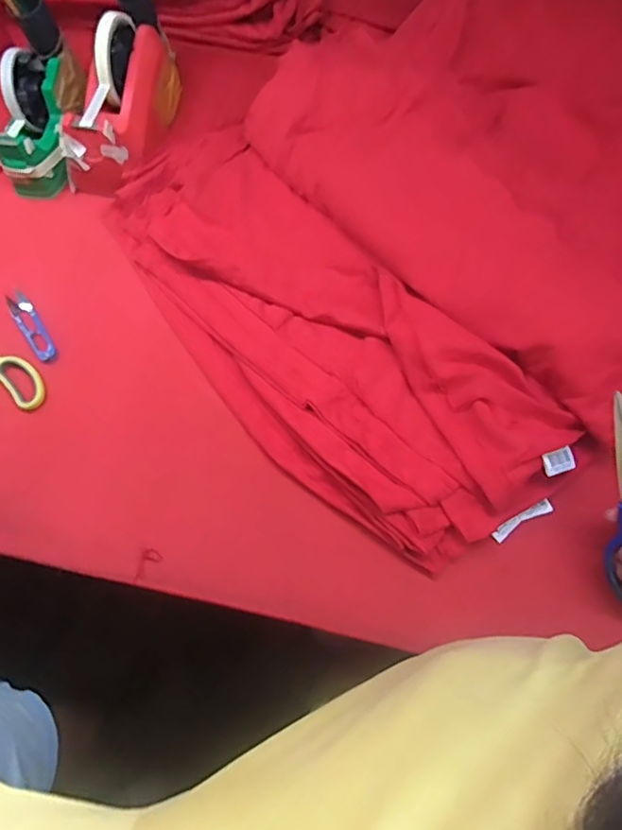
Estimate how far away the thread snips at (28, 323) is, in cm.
58.9
